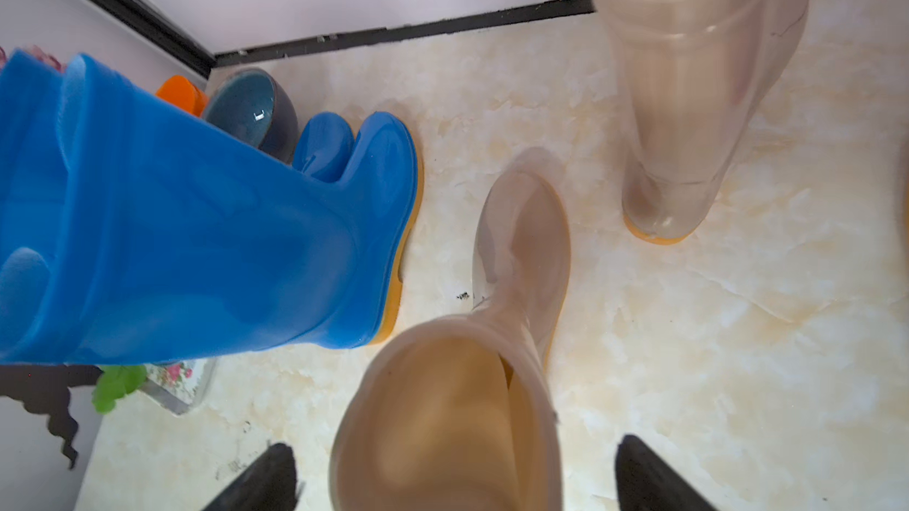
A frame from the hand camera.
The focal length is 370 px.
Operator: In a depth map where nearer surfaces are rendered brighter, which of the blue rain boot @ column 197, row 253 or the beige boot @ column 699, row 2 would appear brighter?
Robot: the beige boot
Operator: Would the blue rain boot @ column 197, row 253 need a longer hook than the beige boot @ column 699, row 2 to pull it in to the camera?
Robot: yes
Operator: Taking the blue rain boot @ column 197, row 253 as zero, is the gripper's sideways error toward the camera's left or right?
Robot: right
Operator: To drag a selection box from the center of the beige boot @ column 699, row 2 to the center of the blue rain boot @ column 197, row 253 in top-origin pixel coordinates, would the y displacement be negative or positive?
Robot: positive
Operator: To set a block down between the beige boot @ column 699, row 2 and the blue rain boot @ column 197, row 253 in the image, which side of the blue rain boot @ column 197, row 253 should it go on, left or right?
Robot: right
